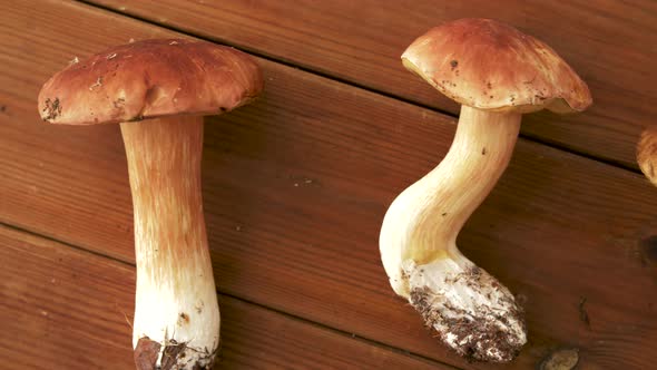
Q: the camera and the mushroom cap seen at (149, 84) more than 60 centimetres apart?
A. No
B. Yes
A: A. No
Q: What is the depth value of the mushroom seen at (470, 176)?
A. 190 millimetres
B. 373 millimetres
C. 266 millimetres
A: B. 373 millimetres
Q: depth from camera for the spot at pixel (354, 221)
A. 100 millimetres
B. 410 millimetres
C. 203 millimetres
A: B. 410 millimetres
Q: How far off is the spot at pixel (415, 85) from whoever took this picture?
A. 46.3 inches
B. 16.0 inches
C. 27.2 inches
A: B. 16.0 inches
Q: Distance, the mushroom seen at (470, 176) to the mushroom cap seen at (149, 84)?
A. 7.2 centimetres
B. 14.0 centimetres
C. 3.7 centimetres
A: B. 14.0 centimetres
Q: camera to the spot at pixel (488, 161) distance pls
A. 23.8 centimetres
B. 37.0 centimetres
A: B. 37.0 centimetres
